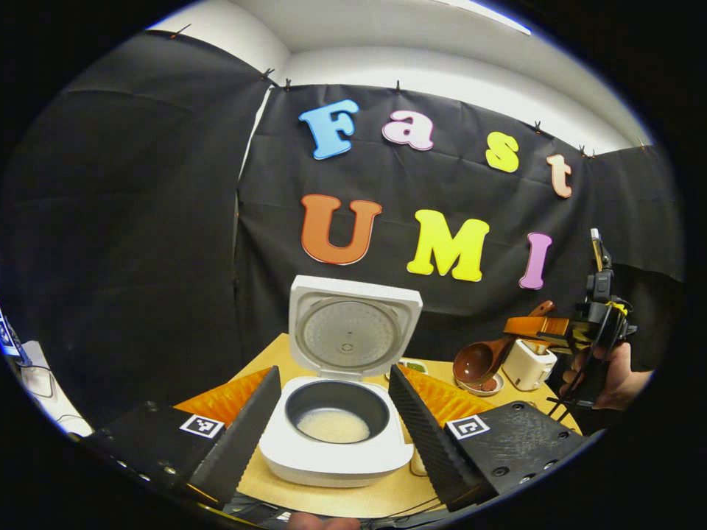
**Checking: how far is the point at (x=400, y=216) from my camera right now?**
~90.7cm.

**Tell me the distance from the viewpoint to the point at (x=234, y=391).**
~9.7cm.

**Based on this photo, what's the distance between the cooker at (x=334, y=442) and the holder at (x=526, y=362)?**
~68.1cm.

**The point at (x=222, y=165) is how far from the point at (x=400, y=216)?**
~74.6cm.

